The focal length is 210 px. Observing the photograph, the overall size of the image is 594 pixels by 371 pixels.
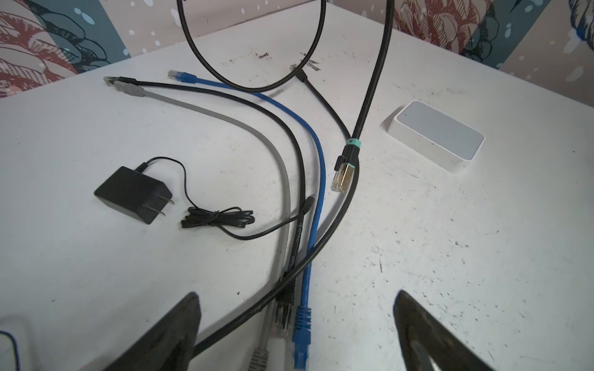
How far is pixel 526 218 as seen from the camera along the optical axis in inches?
9.18

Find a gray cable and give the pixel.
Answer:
(225, 118)

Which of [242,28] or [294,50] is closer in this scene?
[294,50]

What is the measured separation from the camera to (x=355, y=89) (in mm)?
357

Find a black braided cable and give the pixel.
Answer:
(374, 82)

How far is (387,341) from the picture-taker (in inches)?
6.37

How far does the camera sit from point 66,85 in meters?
0.317

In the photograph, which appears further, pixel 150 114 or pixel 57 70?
pixel 57 70

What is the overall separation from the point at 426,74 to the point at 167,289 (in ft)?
1.662

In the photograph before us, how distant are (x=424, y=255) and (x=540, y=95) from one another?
1.404 feet

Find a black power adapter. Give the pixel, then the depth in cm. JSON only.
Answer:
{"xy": [135, 193], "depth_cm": 19.2}

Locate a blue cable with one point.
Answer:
[322,160]

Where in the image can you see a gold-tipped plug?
(342, 177)

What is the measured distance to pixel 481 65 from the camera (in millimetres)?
434

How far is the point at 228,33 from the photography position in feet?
1.475

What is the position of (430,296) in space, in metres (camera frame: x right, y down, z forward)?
(0.118, 0.094, 0.182)

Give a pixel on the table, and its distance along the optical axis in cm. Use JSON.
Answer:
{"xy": [449, 256], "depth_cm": 20.3}

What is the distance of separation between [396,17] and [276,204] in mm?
627

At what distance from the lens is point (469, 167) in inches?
10.65

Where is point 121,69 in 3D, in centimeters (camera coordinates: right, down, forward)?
(-29.2, -17.4, 34.8)

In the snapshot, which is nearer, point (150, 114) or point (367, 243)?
point (367, 243)

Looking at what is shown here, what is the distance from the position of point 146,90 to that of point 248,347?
35.5cm

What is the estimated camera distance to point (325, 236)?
19.0cm
